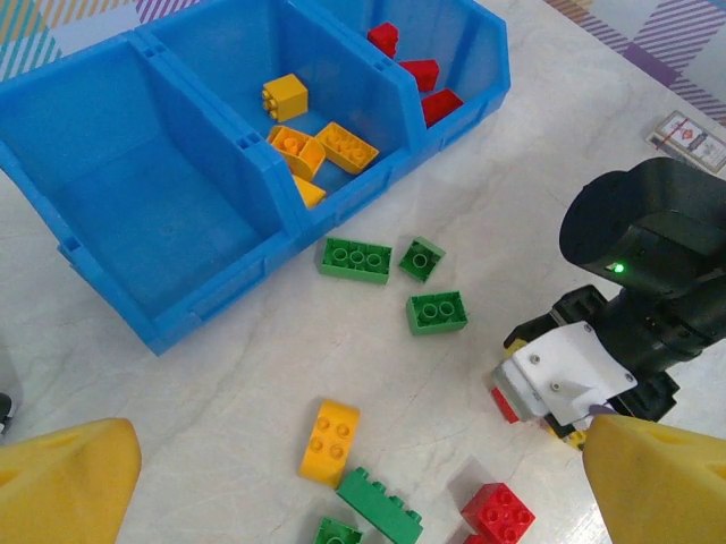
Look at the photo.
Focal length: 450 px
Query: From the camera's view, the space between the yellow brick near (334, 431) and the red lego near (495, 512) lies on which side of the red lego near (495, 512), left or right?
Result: Left
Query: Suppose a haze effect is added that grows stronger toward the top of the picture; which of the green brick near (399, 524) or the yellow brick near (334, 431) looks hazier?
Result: The yellow brick
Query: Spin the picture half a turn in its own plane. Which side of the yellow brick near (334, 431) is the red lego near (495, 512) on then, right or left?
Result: Left
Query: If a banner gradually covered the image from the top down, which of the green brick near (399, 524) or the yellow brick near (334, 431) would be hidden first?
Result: The yellow brick
